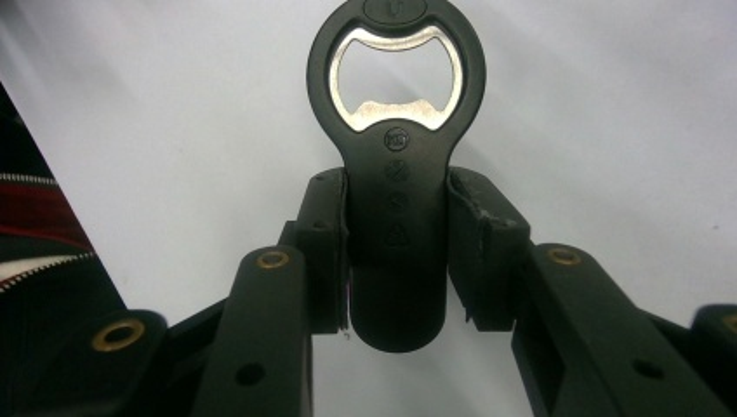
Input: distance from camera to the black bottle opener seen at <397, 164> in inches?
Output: around 3.4 inches
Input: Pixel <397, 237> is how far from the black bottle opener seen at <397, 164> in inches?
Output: around 0.7 inches
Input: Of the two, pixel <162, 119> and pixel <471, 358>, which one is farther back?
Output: pixel <162, 119>
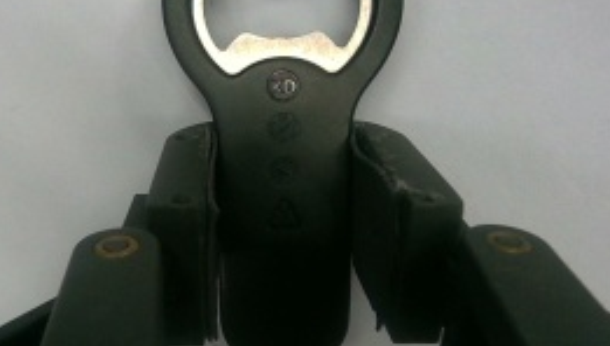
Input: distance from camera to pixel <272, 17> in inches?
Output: around 3.6 inches
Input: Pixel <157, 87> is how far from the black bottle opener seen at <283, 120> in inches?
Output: around 1.5 inches
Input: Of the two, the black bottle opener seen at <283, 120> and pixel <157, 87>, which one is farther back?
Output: pixel <157, 87>
